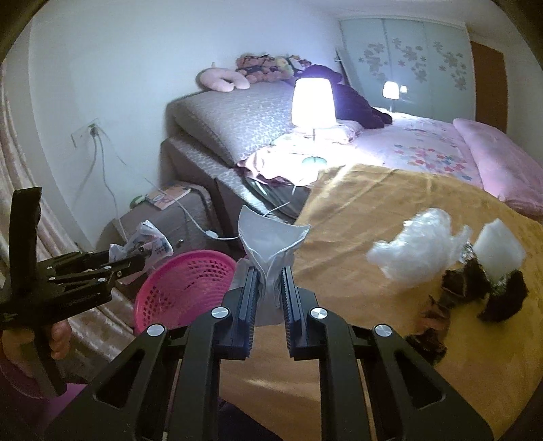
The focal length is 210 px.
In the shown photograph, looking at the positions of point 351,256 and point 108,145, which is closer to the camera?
point 351,256

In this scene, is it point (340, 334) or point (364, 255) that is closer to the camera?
point (340, 334)

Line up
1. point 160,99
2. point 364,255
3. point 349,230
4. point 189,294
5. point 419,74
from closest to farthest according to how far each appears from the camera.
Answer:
1. point 364,255
2. point 349,230
3. point 189,294
4. point 160,99
5. point 419,74

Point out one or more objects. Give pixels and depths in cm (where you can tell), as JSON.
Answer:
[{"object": "yellow-clothed table", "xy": [373, 305], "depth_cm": 17.8}, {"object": "white silvery wrapper", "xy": [272, 244], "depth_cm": 13.6}, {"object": "clear plastic bag", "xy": [414, 248]}, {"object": "lit lamp", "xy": [312, 105], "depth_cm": 65.5}, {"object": "white foam block", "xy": [497, 251]}, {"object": "bed", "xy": [424, 146], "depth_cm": 85.1}]

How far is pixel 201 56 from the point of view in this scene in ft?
3.214

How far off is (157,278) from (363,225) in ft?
1.216

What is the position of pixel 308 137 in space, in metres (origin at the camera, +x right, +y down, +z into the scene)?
(0.210, -0.465, 1.062)

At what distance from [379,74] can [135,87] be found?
336.5cm

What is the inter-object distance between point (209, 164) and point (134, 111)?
0.549 meters

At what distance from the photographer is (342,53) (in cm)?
231.0

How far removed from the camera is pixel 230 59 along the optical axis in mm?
1145

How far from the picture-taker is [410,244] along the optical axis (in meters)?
0.159

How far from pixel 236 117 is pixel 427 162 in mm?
949

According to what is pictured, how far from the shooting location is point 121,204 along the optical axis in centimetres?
91.7

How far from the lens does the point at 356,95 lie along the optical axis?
1211 mm

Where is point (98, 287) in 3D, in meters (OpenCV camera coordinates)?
(-0.133, 0.050, 0.116)

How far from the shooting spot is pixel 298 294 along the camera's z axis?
92 millimetres

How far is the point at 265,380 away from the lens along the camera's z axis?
0.463 feet
